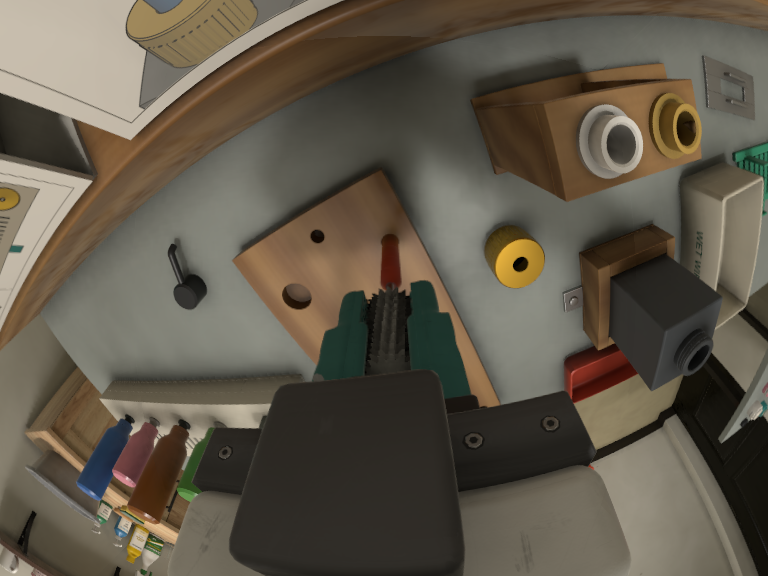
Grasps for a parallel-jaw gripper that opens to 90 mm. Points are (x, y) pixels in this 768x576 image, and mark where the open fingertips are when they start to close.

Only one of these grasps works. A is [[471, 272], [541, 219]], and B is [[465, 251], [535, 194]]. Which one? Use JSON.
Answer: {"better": "A", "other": "slips"}

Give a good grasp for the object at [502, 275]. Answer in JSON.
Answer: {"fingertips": [[481, 276], [539, 226]]}

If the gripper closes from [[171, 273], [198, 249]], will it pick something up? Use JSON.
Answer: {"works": true}

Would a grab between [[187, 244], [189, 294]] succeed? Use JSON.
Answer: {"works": false, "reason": "finger_hits_object"}

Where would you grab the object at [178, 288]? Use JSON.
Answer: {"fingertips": [[166, 234], [207, 309]]}

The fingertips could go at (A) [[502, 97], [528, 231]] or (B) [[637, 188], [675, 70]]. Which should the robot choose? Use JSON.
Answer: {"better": "B", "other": "slips"}

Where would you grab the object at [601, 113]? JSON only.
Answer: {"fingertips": [[625, 63], [651, 179]]}

